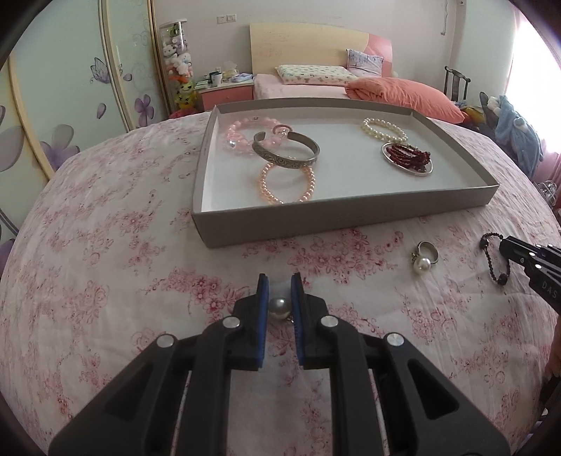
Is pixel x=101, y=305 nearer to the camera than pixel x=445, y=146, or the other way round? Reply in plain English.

Pixel x=101, y=305 sits closer.

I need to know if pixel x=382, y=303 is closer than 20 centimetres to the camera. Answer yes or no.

Yes.

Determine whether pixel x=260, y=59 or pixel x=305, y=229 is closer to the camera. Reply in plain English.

Pixel x=305, y=229 is the nearer one.

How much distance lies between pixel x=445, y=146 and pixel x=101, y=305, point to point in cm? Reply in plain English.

~43.8 centimetres

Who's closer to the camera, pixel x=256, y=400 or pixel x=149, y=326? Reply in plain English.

pixel x=256, y=400

